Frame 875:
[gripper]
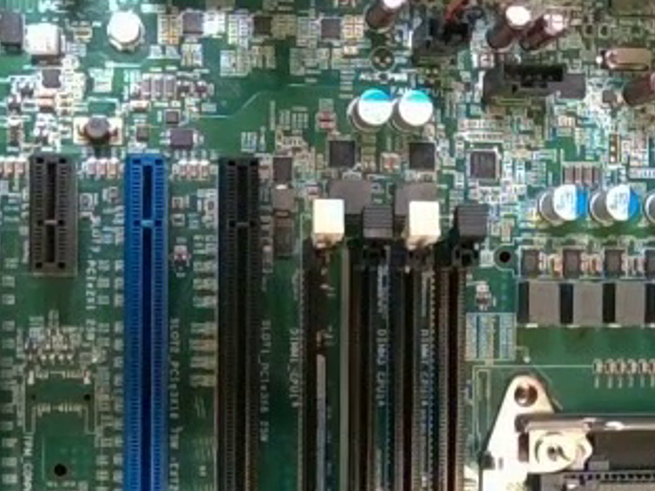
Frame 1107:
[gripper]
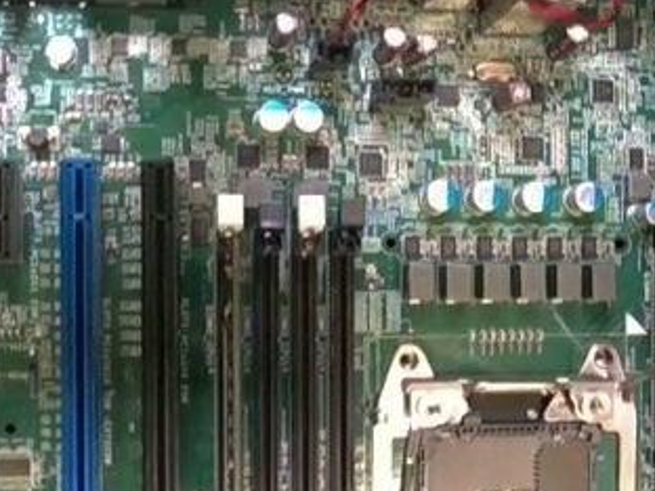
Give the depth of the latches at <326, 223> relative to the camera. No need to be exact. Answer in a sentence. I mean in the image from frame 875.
The camera is 17 centimetres from the latches at <326, 223>.
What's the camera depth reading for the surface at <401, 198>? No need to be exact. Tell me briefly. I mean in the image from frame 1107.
Maybe 23 centimetres.
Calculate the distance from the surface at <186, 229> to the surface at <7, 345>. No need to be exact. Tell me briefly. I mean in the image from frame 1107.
approx 6 centimetres
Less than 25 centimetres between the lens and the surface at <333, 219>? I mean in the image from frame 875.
yes
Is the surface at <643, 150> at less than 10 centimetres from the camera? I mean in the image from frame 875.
no
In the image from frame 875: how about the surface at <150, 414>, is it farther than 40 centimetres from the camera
no
